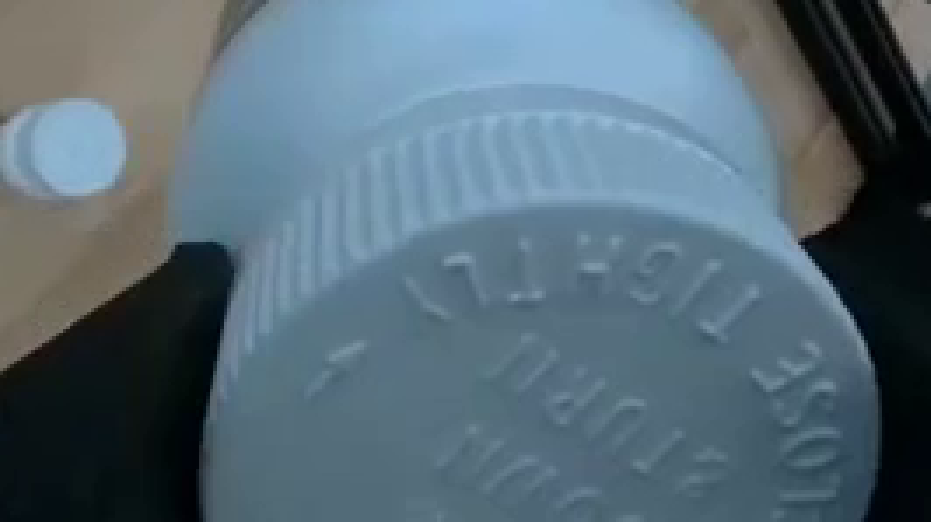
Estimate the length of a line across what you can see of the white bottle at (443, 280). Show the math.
True size ≈ 4.0 cm
Opposite edges: (231, 303), (795, 243)
Size in pixels = sqrt((795 - 231)^2 + (303 - 243)^2) = 567 px
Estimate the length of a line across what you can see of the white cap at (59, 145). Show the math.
True size ≈ 3.3 cm
Opposite edges: (59, 103), (59, 197)
Size in pixels = 197 - 103 = 94 px
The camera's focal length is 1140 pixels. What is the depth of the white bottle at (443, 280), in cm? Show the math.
Depth = focal length * true size / size in pixels = 1140 * 4.0 / 567 = 8.0 cm
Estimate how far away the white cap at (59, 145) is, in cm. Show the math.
Depth = focal length * true size / size in pixels = 1140 * 3.3 / 94 = 40.0 cm
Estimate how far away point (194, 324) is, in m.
0.087
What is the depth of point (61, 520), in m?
0.063
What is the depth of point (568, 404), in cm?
8.1
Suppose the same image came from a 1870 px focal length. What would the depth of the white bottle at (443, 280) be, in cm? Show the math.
Depth = focal length * true size / size in pixels = 1870 * 4.0 / 567 = 13.2 cm
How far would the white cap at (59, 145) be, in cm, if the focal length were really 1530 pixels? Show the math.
Depth = focal length * true size / size in pixels = 1530 * 3.3 / 94 = 53.7 cm
